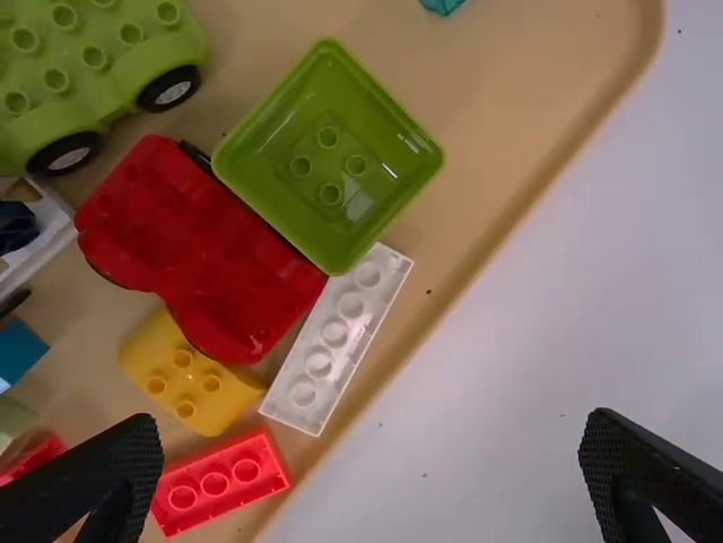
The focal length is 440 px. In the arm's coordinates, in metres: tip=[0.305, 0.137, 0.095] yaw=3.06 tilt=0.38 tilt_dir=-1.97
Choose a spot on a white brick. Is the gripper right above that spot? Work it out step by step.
White brick: pixel (336, 339)
Spot straight below the gripper: (343, 326)
Offset right in the picture ≈ -0.003 m
Offset up in the picture ≈ -0.006 m
Picture right, in the arm's axes = (cos(yaw), sin(yaw)) = (cos(3.06), sin(3.06)) = (-0.997, 0.082)
Picture up, in the arm's axes = (-sin(yaw), cos(yaw)) = (-0.082, -0.997)
Move = offset right * picture right + offset up * picture up = -0.003 * (-0.997, 0.082) + (-0.006) * (-0.082, -0.997) = (0.003, 0.006) m
Target = tip + move = (0.305, 0.137) + (0.003, 0.006) = (0.308, 0.143) m
Length of the move = sqrt(0.003^2 + 0.006^2) = 0.007 m
Lined up (within 0.02 m)? 0.007 < 0.02, so yes
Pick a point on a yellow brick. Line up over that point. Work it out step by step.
Yellow brick: pixel (186, 378)
Spot straight below the gripper: (343, 326)
Offset right in the picture ≈ -0.069 m
Offset up in the picture ≈ -0.019 m
Picture right, in the arm's axes = (cos(yaw), sin(yaw)) = (cos(3.06), sin(3.06)) = (-0.997, 0.082)
Picture up, in the arm's axes = (-sin(yaw), cos(yaw)) = (-0.082, -0.997)
Move = offset right * picture right + offset up * picture up = -0.069 * (-0.997, 0.082) + (-0.019) * (-0.082, -0.997) = (0.070, 0.013) m
Target = tip + move = (0.305, 0.137) + (0.070, 0.013) = (0.375, 0.150) m
Length of the move = sqrt(0.070^2 + 0.013^2) = 0.071 m
Lined up before moving (within 0.02 m)? 0.071 >= 0.02, so no
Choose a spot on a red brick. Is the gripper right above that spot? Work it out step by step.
Red brick: pixel (221, 482)
Spot straight below the gripper: (343, 326)
Offset right in the picture ≈ -0.059 m
Offset up in the picture ≈ -0.076 m
Picture right, in the arm's axes = (cos(yaw), sin(yaw)) = (cos(3.06), sin(3.06)) = (-0.997, 0.082)
Picture up, in the arm's axes = (-sin(yaw), cos(yaw)) = (-0.082, -0.997)
Move = offset right * picture right + offset up * picture up = -0.059 * (-0.997, 0.082) + (-0.076) * (-0.082, -0.997) = (0.065, 0.071) m
Target = tip + move = (0.305, 0.137) + (0.065, 0.071) = (0.370, 0.208) m
Length of the move = sqrt(0.065^2 + 0.071^2) = 0.096 m
Lined up (within 0.02 m)? 0.096 >= 0.02, so no
